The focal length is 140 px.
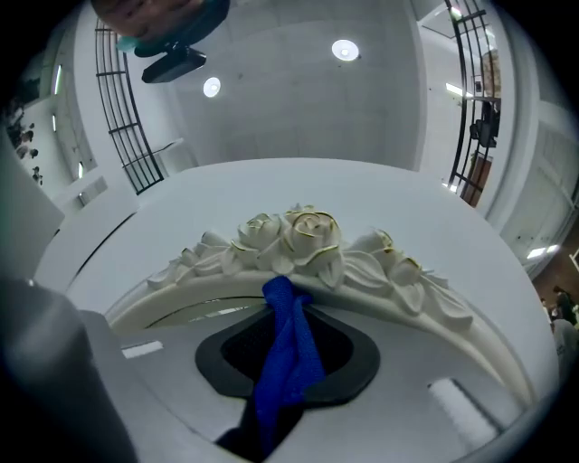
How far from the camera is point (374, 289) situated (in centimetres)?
8.4

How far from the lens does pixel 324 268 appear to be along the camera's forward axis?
0.10 metres

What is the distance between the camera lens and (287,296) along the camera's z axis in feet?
0.34

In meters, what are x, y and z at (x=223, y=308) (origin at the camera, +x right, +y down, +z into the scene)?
(-0.073, 0.082, 0.134)

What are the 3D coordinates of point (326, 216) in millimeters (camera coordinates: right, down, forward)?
(34, -17, 121)

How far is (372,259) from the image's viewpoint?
0.09 meters

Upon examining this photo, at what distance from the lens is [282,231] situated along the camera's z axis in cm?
12.0

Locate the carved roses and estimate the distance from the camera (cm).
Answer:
[298,236], 11.3 cm

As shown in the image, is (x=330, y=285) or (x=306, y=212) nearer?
(x=330, y=285)

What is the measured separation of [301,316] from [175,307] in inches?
5.47

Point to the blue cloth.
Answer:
(287,361)

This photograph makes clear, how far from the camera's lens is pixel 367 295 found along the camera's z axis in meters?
0.09

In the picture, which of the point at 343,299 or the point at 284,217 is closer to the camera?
the point at 343,299

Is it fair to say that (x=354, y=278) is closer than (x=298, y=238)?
Yes

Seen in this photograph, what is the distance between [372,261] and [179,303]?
0.623 feet

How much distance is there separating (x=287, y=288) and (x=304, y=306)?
0.02m

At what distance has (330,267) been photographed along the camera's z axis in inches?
3.95

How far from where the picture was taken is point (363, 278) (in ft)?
0.29

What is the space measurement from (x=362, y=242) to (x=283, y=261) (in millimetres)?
65
